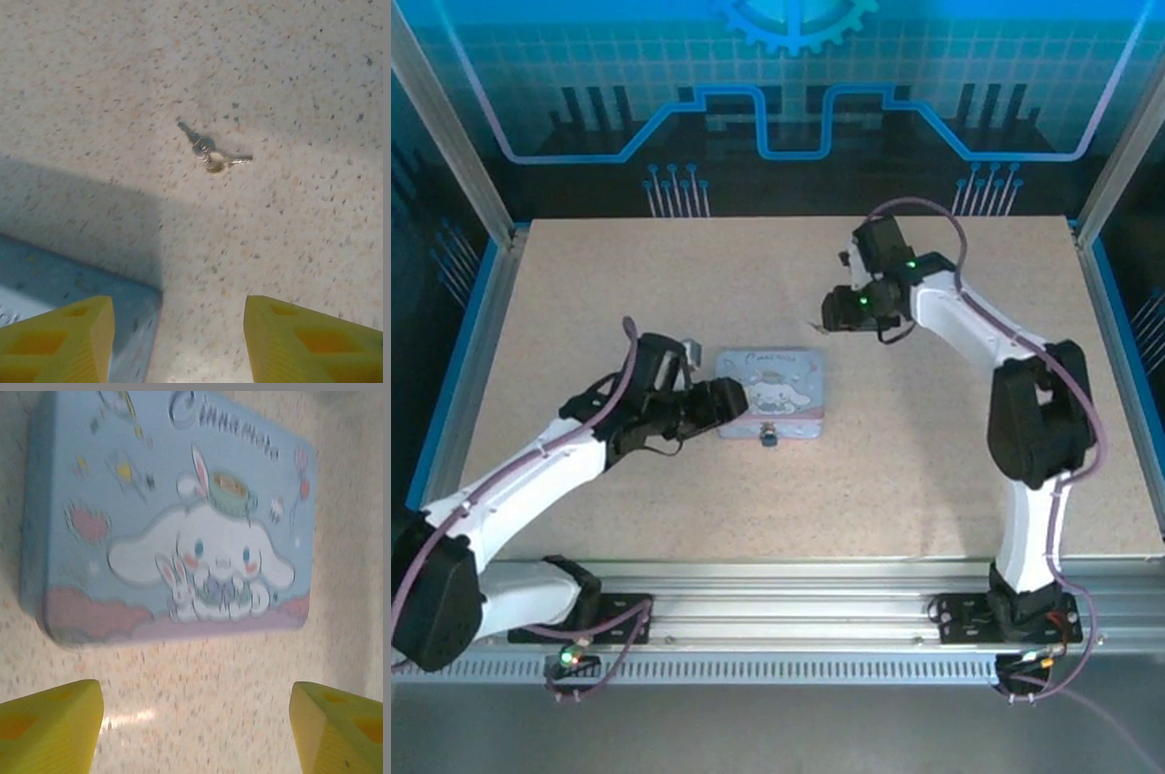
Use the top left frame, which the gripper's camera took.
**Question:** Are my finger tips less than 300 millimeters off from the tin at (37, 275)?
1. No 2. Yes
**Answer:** 2

